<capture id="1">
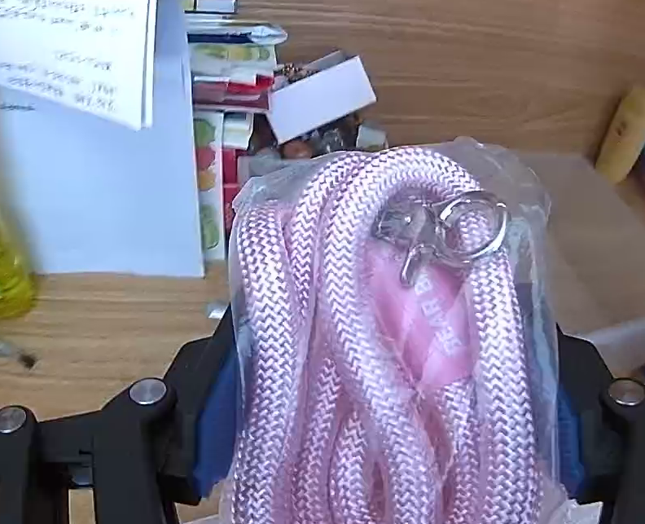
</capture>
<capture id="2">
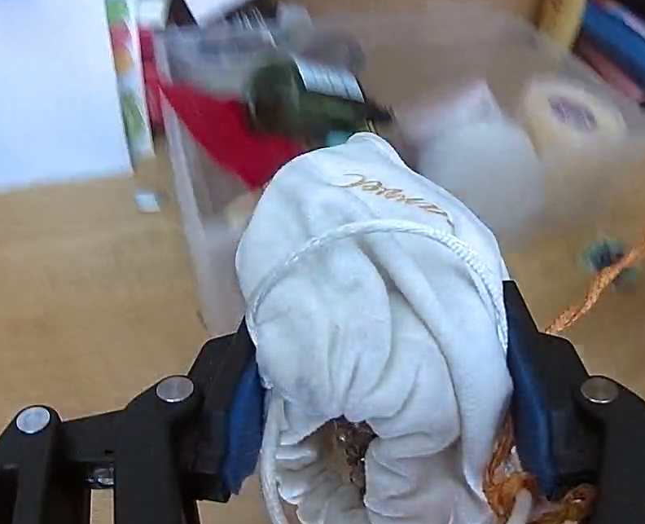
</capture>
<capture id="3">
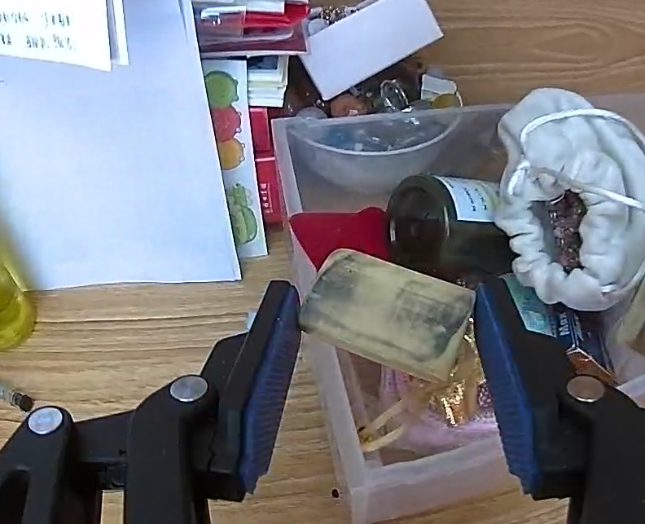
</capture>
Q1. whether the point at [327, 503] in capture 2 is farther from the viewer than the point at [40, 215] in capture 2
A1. No.

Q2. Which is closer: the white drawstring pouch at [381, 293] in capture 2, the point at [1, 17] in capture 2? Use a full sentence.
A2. From the camera's viewpoint, the closer of the white drawstring pouch at [381, 293] in capture 2 and the point at [1, 17] in capture 2 is the white drawstring pouch at [381, 293] in capture 2.

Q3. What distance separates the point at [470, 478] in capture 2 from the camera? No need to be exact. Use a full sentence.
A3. The photo places the point at [470, 478] in capture 2 at a depth of 9cm.

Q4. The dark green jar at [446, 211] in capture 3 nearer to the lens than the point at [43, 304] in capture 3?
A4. Yes.

